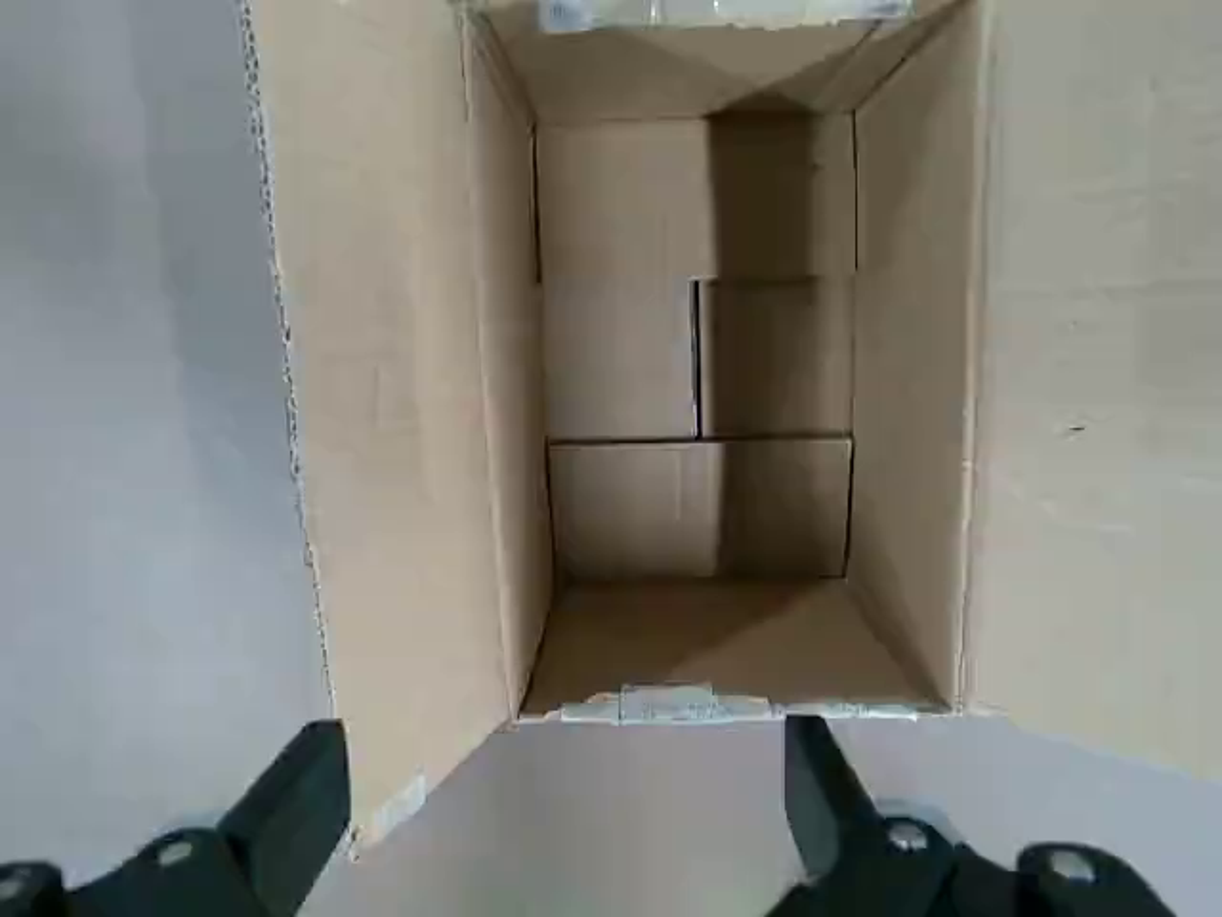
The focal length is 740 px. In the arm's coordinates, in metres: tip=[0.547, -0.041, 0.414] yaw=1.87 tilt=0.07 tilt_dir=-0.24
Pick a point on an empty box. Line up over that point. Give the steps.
Empty box: at (697, 495)
Going straight down, the gripper lands at: (623, 441)
Offset right in the picture: about 0.056 m
Offset up in the picture: about -0.040 m
Picture right, in the arm's axes = (cos(yaw), sin(yaw)) = (cos(1.87), sin(1.87)) = (-0.295, 0.956)
Picture up, in the arm's axes = (-sin(yaw), cos(yaw)) = (-0.956, -0.295)
Move = offset right * picture right + offset up * picture up = 0.056 * (-0.295, 0.956) + (-0.040) * (-0.956, -0.295) = (0.022, 0.065) m
Goal = tip + move = (0.547, -0.041) + (0.022, 0.065) = (0.569, 0.024) m
Length of the move = sqrt(0.022^2 + 0.065^2) = 0.069 m
Lined up before moving (within 0.02 m)? 0.069 >= 0.02, so no
